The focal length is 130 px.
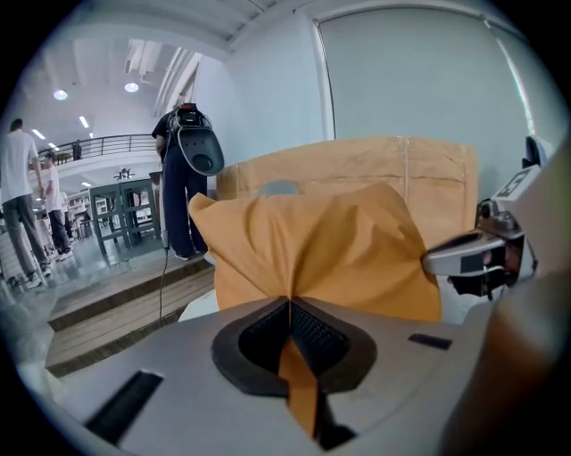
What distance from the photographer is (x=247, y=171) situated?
1085 mm

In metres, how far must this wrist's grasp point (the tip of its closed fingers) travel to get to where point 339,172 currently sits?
0.737

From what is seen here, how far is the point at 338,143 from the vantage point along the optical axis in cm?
64.9

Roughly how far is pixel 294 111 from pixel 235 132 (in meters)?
0.700

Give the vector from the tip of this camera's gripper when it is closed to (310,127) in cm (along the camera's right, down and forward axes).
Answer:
(15.1, -69.5, 63.5)

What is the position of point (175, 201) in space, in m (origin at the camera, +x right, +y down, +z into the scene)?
(-0.910, -0.207, 0.911)

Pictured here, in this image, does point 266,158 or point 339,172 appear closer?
point 339,172

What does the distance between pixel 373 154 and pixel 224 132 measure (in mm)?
1486

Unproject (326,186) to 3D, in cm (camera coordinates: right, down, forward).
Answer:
(23.6, -23.5, 74.6)

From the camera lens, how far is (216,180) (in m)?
1.390

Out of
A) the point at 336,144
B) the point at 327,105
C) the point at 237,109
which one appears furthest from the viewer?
the point at 237,109

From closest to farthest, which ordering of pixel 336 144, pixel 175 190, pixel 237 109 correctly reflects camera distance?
pixel 336 144, pixel 175 190, pixel 237 109

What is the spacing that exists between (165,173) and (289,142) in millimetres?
999

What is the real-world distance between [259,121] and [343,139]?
753 mm

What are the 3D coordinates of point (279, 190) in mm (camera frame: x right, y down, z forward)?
(-42, -235, 836)

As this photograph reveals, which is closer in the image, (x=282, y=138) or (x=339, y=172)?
(x=339, y=172)

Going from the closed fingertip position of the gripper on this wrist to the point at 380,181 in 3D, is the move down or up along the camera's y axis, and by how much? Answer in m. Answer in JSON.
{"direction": "up", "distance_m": 0.285}

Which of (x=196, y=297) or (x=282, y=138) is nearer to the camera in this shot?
(x=196, y=297)

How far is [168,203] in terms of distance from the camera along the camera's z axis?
88.0 centimetres

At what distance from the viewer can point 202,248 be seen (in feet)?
3.649

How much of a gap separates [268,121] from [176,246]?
51.03 inches

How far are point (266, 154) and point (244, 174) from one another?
27.7 centimetres

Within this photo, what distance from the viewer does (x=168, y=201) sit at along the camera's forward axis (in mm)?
876

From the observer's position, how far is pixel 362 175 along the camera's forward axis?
622mm

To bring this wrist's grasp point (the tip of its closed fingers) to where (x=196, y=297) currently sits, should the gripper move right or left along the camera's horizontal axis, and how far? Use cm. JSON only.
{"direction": "left", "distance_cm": 60.3}

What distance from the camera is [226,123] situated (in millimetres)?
1198

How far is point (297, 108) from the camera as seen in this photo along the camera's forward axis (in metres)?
0.753
